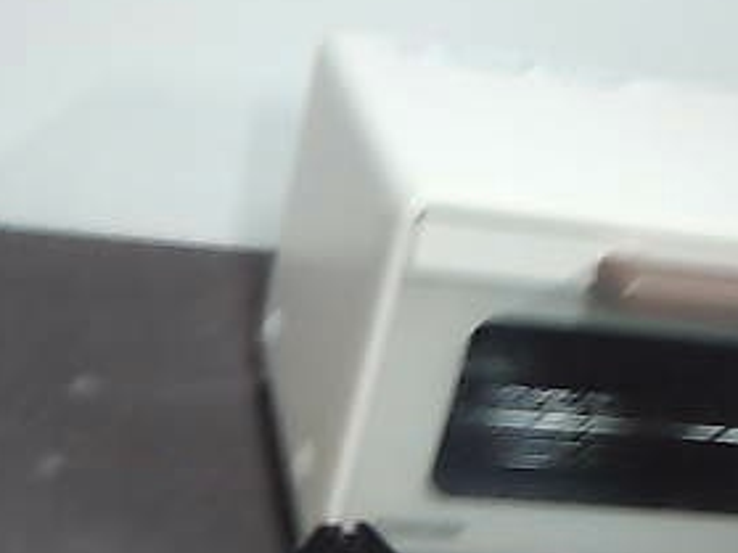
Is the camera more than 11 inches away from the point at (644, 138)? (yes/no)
Yes

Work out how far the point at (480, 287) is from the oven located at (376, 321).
1.6 inches

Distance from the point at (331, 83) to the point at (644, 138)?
5.7 inches

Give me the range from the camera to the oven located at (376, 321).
18.0 inches

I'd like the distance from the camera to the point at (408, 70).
22.5 inches

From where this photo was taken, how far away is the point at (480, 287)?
17.9 inches

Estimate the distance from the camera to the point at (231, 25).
30.1 inches

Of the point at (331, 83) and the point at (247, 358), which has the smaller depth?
The point at (331, 83)

